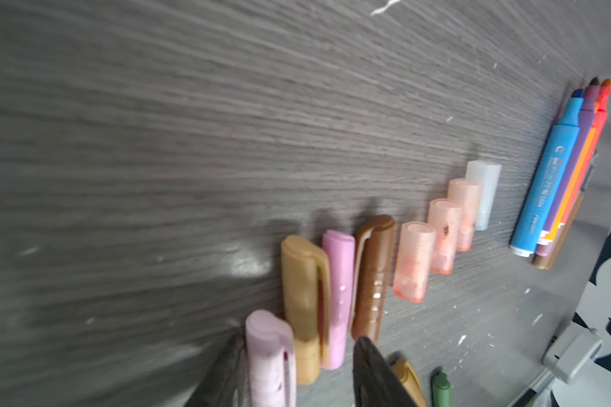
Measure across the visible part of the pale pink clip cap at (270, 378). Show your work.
Physical span: about 1.8 cm
Edges: (249, 380), (296, 376)
Span in pixels = sqrt((296 - 249)^2 + (380 - 376)^2) = 47 px
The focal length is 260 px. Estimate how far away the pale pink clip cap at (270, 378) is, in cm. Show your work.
Depth = focal length * physical span / span in pixels = 260 * 1.8 / 47 = 10.0 cm
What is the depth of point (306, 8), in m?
0.077
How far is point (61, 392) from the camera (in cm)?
6.9
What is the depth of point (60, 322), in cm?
6.5
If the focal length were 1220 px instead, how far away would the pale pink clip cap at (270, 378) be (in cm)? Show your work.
Depth = focal length * physical span / span in pixels = 1220 * 1.8 / 47 = 46.7 cm
